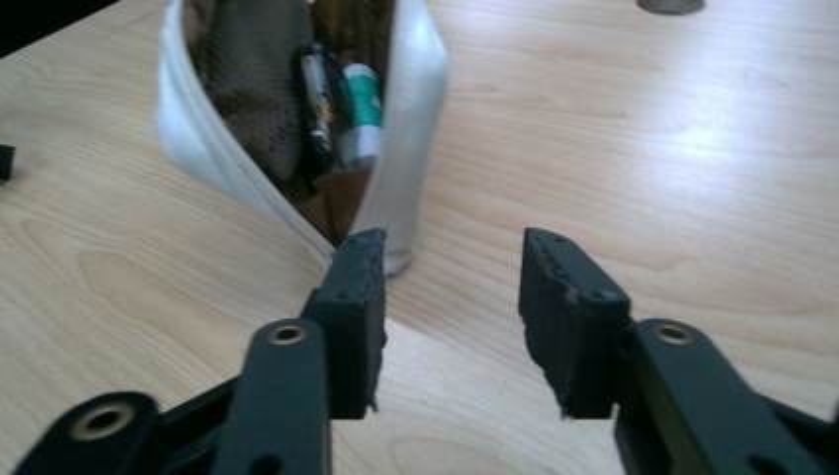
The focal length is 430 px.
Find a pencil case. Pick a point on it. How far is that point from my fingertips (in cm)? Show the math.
Where the fingertips would meet: pixel (452, 262), depth ≈ 11.2 cm
Pencil case: pixel (208, 145), depth ≈ 13.6 cm
Ahead = object depth - fingertip depth = 13.6 - 11.2 = 2.4 cm
Right of the fingertips ≈ -7.5 cm
Down from the fingertips ≈ -3.6 cm
Distance = √(ahead² + right² + down²) = √(2.4² + (-7.5)² + (-3.6)²) = 8.7 cm
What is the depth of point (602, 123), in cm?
25.6
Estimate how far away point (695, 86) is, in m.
0.269
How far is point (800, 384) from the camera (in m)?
0.153
